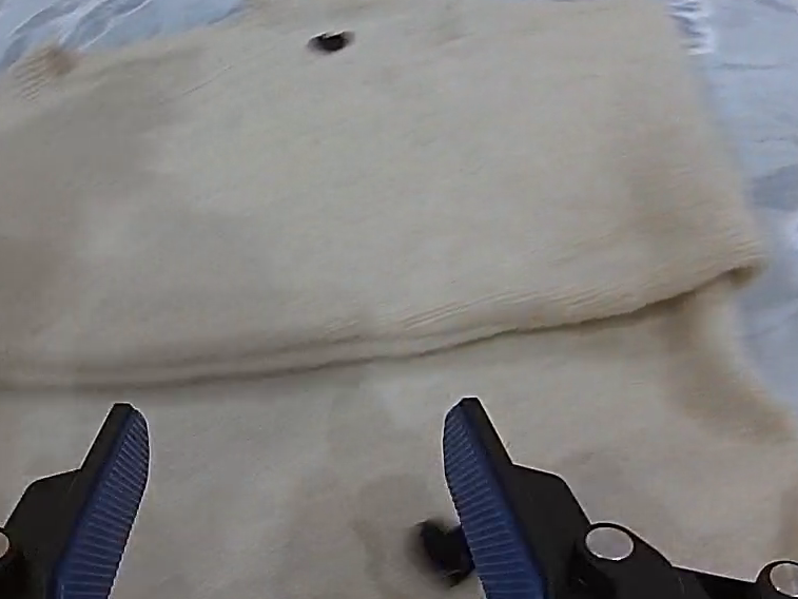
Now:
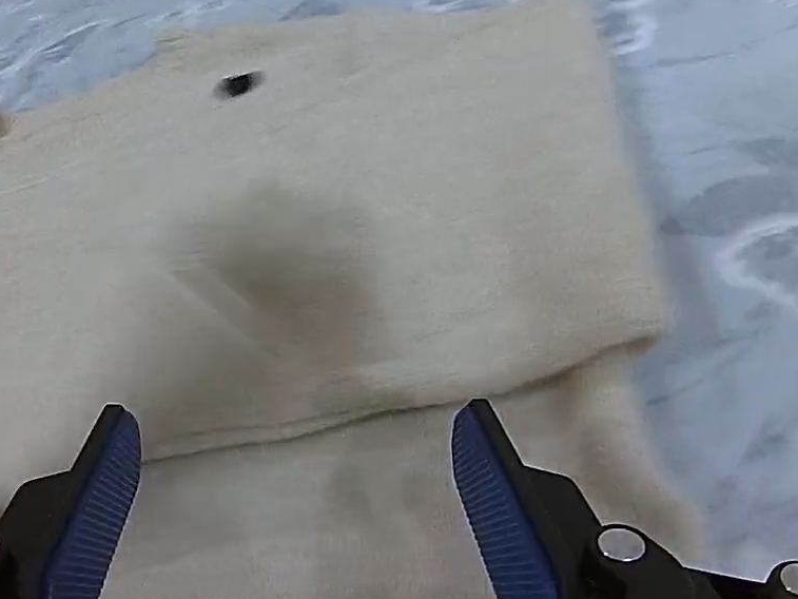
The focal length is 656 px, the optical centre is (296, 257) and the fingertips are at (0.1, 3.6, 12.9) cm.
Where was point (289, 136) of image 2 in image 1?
[392, 88]
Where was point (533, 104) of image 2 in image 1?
[630, 81]
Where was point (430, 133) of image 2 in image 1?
[538, 94]
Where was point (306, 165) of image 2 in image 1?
[411, 112]
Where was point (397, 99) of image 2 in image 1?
[502, 65]
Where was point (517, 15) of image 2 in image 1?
[607, 6]
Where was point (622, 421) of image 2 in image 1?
[734, 339]
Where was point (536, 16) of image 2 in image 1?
[625, 9]
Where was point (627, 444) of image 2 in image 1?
[737, 360]
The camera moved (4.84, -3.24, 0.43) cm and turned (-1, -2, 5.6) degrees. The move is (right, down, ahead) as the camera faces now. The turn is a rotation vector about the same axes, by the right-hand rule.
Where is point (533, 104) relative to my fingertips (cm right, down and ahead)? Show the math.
In image 1: (630, 81)
Lens distortion: too large to triangulate
Depth by eye ≈ 22.7 cm
Right of the camera ≈ 8.8 cm
Down from the camera ≈ -5.7 cm
Offset = (right, down, depth) − fingertips = (8.8, -5.7, 22.7) − (0.1, 3.6, 12.9) = (8.7, -9.3, 9.8) cm
Would closing now pinch that exact spot? no
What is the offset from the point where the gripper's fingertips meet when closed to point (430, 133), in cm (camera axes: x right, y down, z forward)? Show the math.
In image 1: (538, 94)
Lens distortion: too large to triangulate
Depth by eye ≈ 24.0 cm
Right of the camera ≈ 5.1 cm
Down from the camera ≈ -4.7 cm
Offset = (right, down, depth) − fingertips = (5.1, -4.7, 24.0) − (0.1, 3.6, 12.9) = (5.0, -8.3, 11.1) cm
Would closing now pinch that exact spot? no
